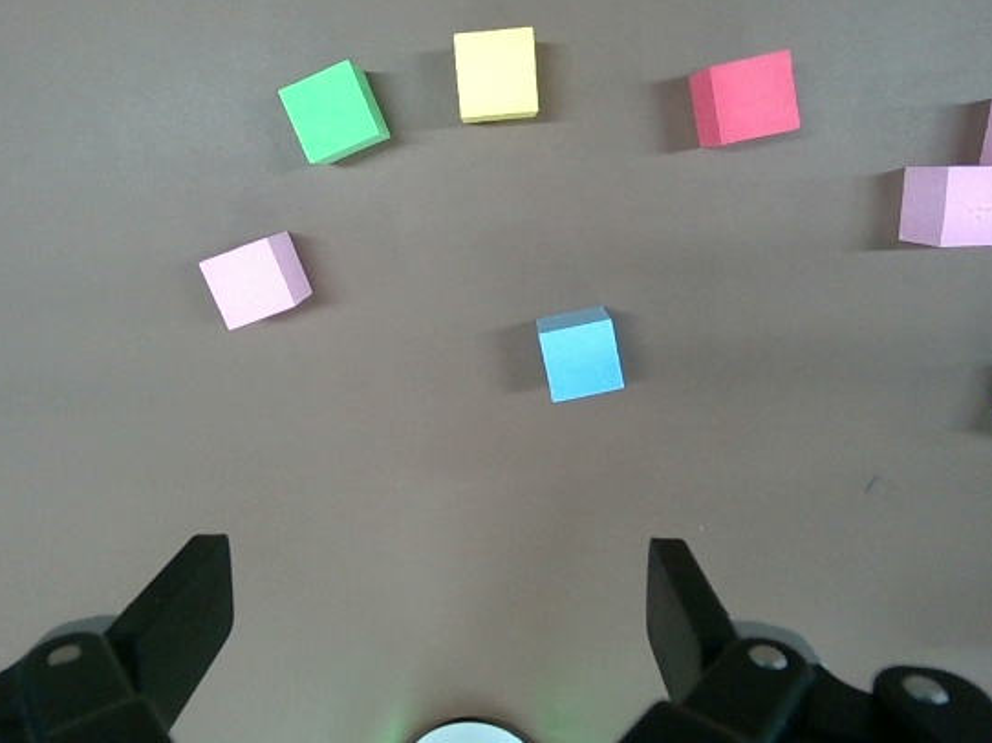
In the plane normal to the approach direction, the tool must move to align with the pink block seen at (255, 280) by 174 millimeters left and 51 millimeters up.
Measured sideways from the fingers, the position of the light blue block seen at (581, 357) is 89 millimeters right.
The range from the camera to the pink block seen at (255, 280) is 570 millimeters.
